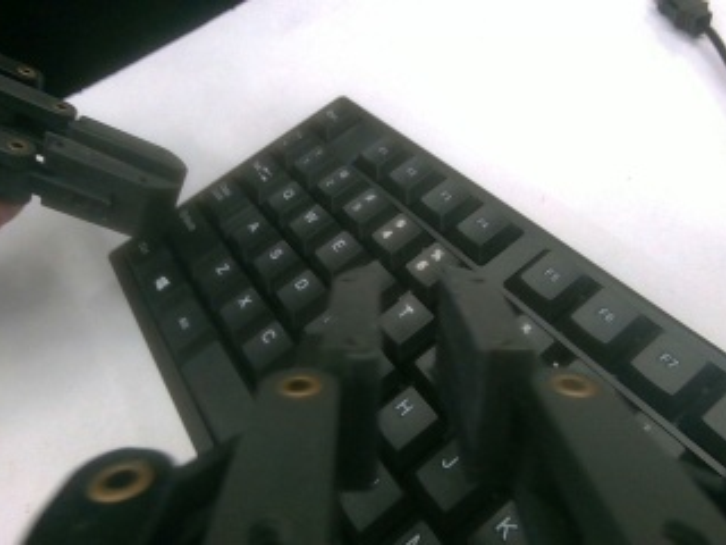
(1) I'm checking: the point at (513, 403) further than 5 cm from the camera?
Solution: Yes.
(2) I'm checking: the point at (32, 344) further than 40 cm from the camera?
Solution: No.
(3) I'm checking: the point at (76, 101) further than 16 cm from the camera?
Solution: Yes.
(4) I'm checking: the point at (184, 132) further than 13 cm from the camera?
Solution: Yes.
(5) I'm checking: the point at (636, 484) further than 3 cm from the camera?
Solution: Yes.
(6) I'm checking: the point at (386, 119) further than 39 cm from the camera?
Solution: No.
